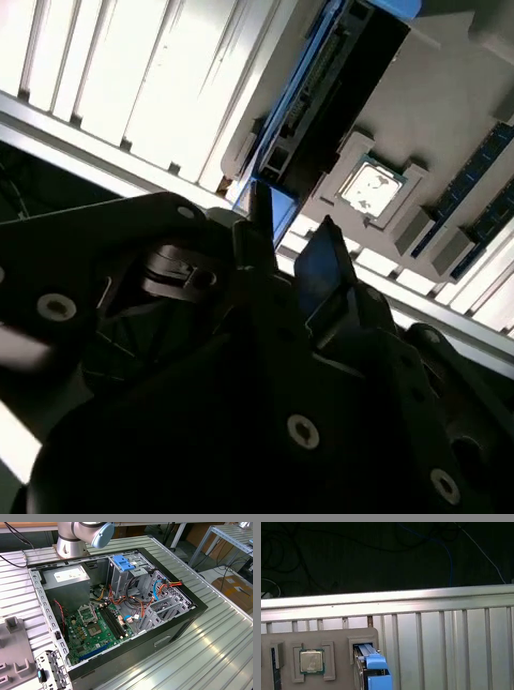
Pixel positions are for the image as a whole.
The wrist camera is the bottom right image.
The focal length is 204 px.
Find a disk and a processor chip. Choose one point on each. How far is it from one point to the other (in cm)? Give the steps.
Disk: at (374, 668), depth ≈ 17.2 cm
Processor chip: at (311, 662), depth ≈ 30.1 cm
Difference across the image ≈ 8.7 cm
Depth difference = 30.1 − 17.2 = 12.9 cm
Distance = √(difference across the image² + depth difference²) = √(8.7² + 12.9²) = 15.6 cm
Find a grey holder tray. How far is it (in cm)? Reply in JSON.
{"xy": [281, 637], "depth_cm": 30.8}
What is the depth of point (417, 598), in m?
0.33
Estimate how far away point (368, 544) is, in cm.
115.5
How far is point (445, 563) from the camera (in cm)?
118.6
